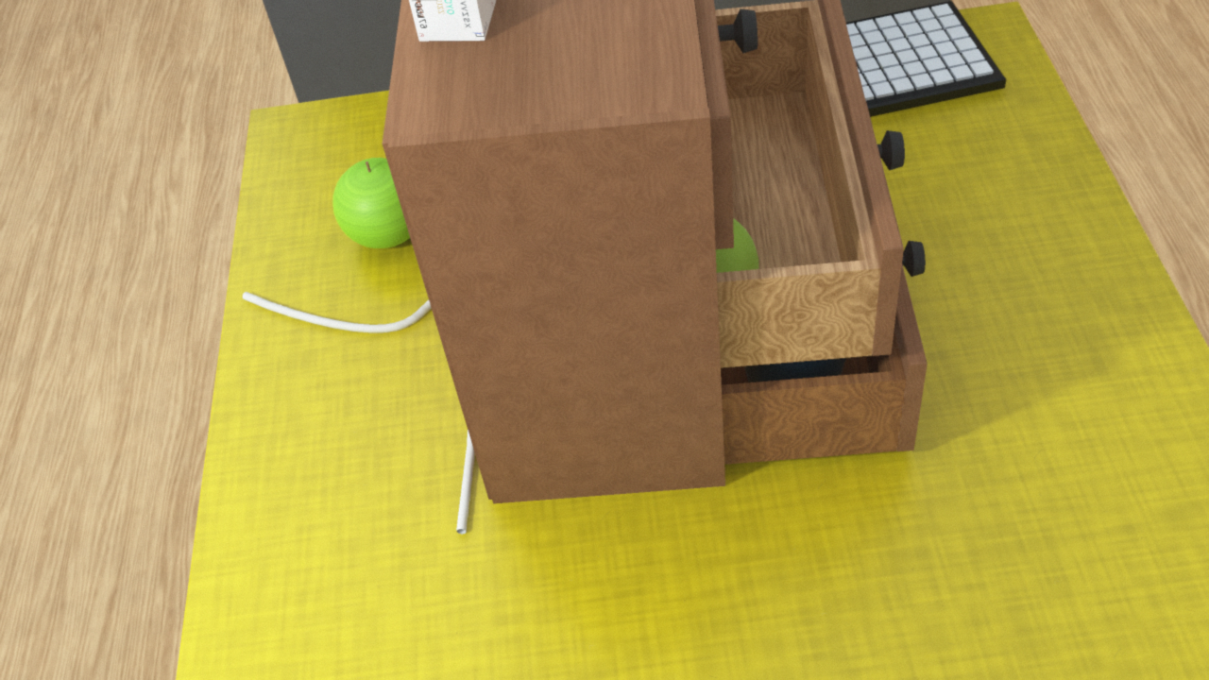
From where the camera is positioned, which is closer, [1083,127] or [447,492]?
[447,492]

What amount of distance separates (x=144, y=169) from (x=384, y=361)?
5.152 ft

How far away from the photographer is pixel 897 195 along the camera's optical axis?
1089mm

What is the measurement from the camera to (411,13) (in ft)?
2.433

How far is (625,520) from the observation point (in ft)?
2.957

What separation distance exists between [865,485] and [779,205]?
212mm

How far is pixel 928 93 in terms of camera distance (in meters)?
1.152

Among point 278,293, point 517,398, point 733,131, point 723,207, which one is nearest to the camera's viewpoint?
point 723,207

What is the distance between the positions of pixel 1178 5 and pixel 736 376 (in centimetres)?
188.0

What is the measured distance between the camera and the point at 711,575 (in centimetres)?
86.6

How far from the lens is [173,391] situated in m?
2.018

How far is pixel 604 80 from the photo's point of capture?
2.241 feet

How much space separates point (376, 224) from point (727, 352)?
377 millimetres

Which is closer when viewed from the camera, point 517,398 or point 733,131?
point 517,398

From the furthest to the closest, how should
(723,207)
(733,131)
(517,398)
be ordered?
1. (733,131)
2. (517,398)
3. (723,207)

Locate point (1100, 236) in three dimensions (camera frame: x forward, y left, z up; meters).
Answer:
(1.035, -0.408, 0.085)

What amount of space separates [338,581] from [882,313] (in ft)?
1.380

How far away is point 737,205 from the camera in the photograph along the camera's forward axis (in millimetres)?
925

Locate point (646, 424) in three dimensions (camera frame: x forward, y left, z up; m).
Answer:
(0.854, -0.028, -0.057)

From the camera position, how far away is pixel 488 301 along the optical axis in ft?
2.482

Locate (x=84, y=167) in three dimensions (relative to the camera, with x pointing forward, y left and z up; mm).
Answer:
(2409, 994, 330)

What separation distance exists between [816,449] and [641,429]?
5.36 inches

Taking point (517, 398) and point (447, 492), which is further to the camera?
point (447, 492)
